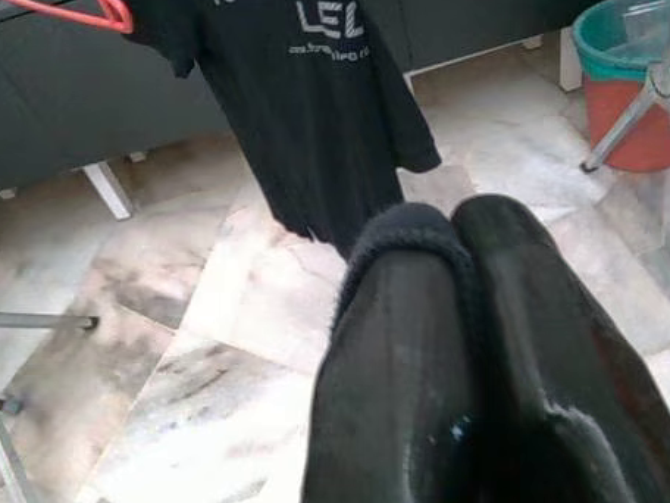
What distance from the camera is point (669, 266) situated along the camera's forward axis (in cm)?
98.2

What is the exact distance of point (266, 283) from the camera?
121.7cm

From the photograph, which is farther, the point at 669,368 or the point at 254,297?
the point at 254,297

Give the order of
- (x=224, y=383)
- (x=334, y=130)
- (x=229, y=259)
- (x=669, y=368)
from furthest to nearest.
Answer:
(x=229, y=259)
(x=224, y=383)
(x=669, y=368)
(x=334, y=130)

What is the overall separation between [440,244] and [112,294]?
1336 millimetres

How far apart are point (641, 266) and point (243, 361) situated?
71.7 cm

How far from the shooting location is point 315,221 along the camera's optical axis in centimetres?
85.5

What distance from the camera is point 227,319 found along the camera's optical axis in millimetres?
1174

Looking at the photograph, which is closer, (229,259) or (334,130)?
(334,130)

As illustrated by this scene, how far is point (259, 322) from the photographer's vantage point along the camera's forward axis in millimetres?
1144

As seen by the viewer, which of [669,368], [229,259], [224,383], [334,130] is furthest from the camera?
[229,259]

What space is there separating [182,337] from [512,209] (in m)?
1.14

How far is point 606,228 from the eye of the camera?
107.4 cm

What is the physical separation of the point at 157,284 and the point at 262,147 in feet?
1.88

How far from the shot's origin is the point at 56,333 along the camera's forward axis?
1272 millimetres

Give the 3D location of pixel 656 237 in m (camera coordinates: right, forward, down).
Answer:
(0.571, 1.031, -0.025)

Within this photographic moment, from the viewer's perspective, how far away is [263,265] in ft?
4.12

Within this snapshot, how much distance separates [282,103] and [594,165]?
713 mm

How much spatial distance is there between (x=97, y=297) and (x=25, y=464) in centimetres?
37.8

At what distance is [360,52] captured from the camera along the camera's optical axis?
0.59 meters

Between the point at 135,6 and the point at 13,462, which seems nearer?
the point at 135,6

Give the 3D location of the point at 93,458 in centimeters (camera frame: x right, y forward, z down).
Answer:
(-41.0, 102.7, 35.0)

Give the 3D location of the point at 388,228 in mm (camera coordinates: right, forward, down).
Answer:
(7, 77, -3)
